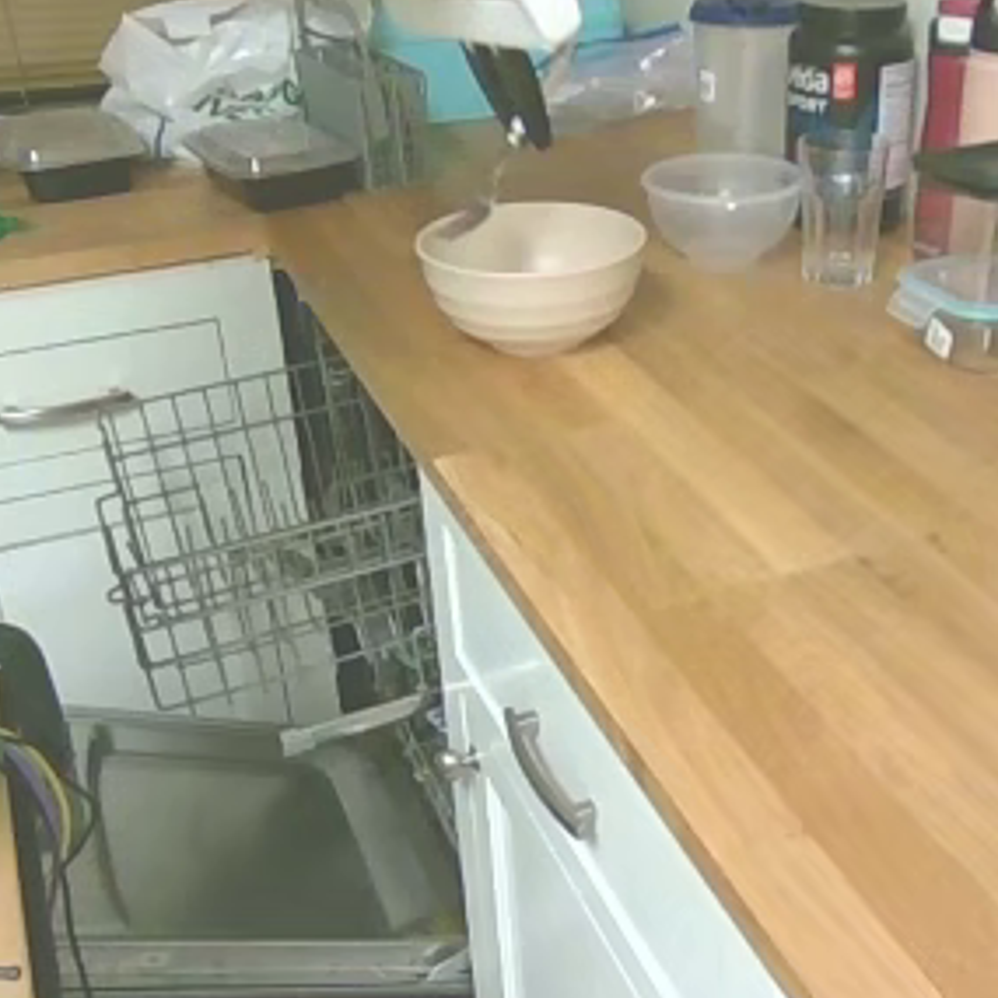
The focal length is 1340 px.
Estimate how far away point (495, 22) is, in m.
1.014
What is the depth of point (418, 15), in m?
1.079
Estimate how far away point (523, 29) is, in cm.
99.5
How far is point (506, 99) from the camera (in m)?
1.094
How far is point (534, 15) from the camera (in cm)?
97.0
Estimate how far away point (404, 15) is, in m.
1.093
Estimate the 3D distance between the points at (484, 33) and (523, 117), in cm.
7.9
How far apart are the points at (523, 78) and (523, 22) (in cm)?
8.6
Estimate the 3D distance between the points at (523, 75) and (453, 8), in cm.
7.3
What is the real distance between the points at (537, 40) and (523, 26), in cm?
1.5
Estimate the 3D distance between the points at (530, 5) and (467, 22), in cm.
9.5
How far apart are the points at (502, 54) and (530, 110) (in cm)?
5.7
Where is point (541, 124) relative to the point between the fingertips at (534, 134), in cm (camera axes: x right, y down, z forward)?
0.7, -0.6, -1.1
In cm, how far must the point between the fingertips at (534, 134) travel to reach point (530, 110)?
3.0
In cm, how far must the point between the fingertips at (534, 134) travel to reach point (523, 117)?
3.0
